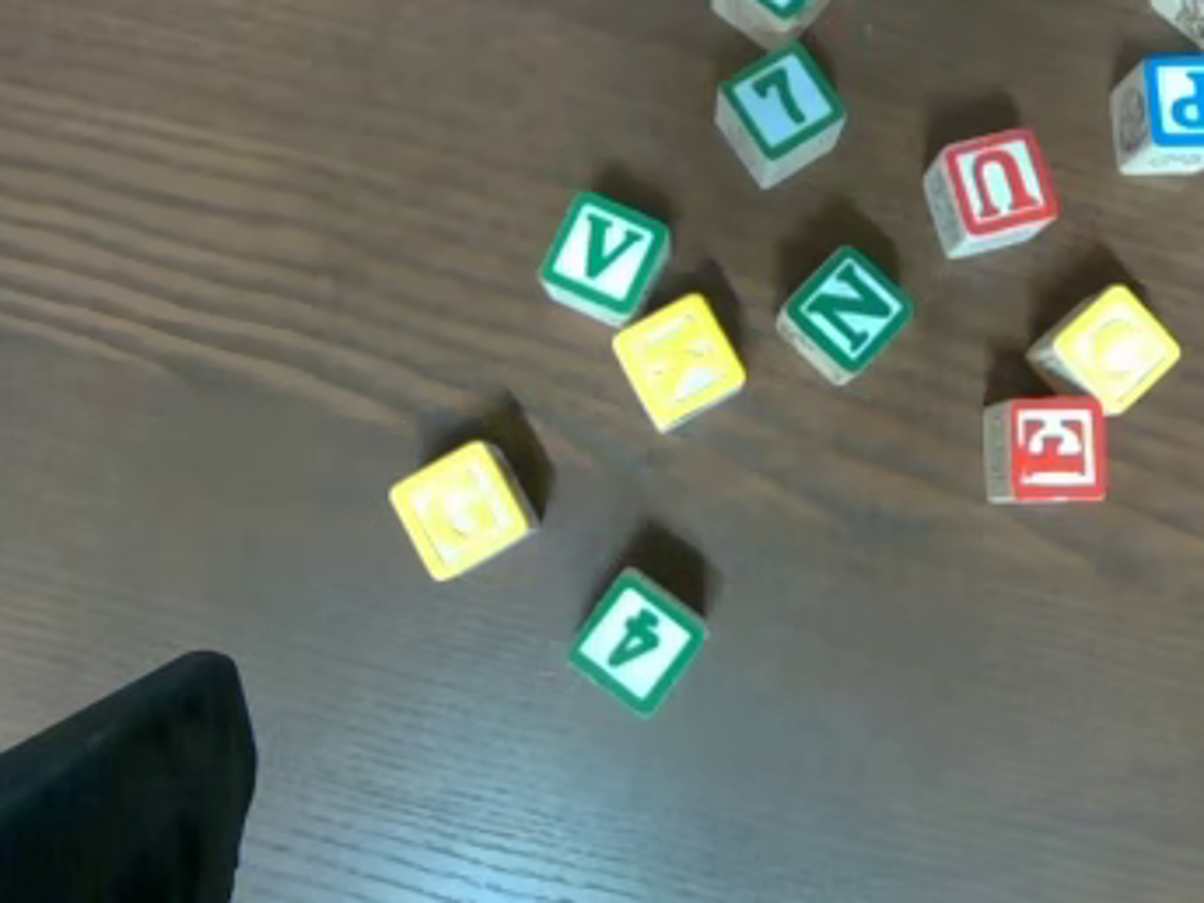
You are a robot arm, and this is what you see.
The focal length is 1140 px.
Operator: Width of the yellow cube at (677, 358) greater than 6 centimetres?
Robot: no
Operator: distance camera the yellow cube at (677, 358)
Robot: about 33.4 centimetres
